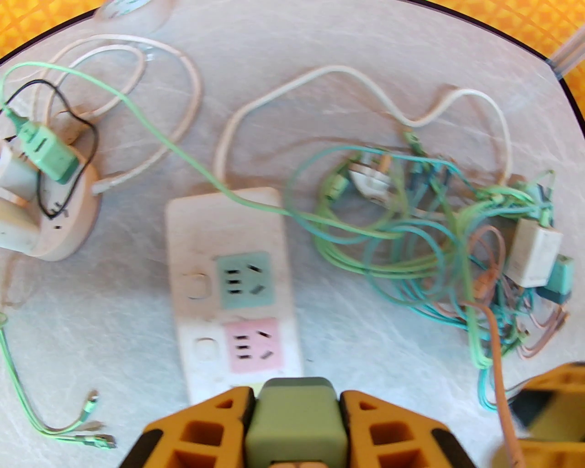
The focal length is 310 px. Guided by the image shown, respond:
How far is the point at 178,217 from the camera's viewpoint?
0.683ft

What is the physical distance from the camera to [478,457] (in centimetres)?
20.6

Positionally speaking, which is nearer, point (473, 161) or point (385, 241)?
point (385, 241)

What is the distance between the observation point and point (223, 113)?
0.239 meters

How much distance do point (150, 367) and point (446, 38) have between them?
49.0 centimetres

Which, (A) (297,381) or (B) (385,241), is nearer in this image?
(A) (297,381)

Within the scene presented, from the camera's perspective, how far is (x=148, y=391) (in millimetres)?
197

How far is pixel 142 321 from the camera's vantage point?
0.676 feet

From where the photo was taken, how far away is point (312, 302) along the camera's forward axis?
0.728 ft

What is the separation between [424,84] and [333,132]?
0.430ft

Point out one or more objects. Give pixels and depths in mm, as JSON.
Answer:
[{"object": "dull green plug", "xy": [294, 429], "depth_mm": 61}, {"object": "white adapter", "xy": [534, 252], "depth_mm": 201}, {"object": "round wooden socket hub", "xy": [64, 228], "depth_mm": 185}]

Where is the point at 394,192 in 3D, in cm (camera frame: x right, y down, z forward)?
(8.3, -4.1, 23.0)

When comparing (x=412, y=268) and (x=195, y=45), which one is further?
(x=195, y=45)

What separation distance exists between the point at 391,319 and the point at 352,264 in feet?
0.180

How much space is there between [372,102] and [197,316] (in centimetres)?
23.5

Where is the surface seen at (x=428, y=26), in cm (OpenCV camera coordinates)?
(18.6, -29.0, 29.0)

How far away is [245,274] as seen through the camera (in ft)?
0.659

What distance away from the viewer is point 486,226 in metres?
0.224
